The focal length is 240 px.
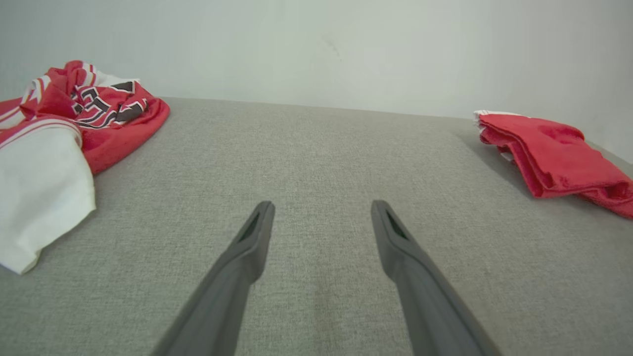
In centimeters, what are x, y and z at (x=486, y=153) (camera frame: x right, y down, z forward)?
(22.8, -2.4, 31.6)

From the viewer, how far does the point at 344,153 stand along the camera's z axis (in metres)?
0.272

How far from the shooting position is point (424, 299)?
0.209ft

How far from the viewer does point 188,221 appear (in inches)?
7.08

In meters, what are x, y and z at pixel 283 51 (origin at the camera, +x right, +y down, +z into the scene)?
(-0.063, -0.253, 0.517)

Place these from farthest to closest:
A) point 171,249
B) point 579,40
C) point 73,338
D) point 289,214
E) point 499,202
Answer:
point 579,40 > point 499,202 > point 289,214 > point 171,249 > point 73,338

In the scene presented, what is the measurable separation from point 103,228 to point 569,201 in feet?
1.435

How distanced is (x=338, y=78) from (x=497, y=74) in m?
0.410

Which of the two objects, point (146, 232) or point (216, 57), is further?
point (216, 57)

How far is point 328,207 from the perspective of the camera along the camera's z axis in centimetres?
20.4

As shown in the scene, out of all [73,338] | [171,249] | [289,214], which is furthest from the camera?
[289,214]

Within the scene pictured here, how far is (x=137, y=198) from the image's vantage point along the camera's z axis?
19.3 centimetres

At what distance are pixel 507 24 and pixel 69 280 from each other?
2.663 feet

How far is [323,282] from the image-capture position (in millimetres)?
157

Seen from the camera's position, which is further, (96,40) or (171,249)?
(96,40)

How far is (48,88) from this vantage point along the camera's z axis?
0.741 feet

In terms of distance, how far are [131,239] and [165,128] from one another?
160 millimetres

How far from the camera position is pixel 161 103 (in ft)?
1.018

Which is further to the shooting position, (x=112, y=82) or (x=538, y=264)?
(x=112, y=82)

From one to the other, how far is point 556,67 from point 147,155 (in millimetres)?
918

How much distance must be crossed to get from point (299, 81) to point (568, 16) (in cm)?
65.9

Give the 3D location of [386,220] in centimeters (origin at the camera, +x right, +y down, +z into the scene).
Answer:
(2.7, 1.8, 8.9)

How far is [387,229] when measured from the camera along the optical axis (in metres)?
0.085
